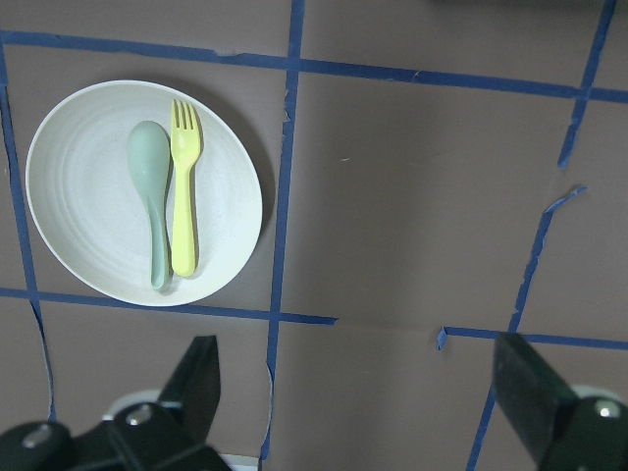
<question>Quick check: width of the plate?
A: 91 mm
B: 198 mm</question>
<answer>B</answer>
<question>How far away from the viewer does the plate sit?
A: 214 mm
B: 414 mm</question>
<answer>B</answer>
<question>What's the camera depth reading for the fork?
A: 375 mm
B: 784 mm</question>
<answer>A</answer>
